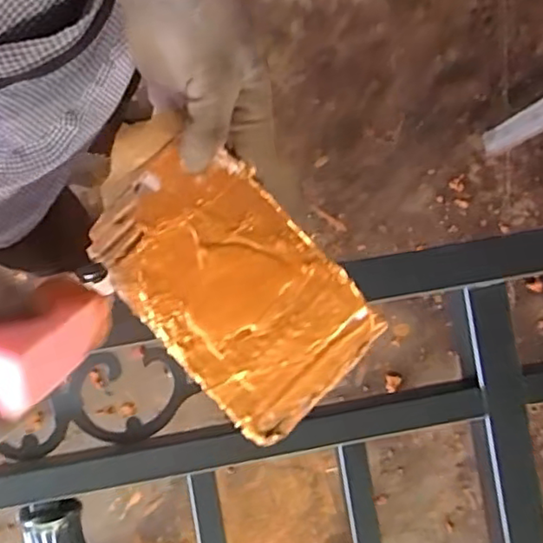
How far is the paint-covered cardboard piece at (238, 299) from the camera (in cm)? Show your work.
Edge pixels: (118, 133), (346, 375)
Real size: about 20.3 cm
Apparent size = sqrt((346 - 118)^2 + (375 - 133)^2) = 332 px
Focal length: about 610 px
Depth = focal length * real size / apparent size = 610 * 20.3 / 332 = 37.3 cm
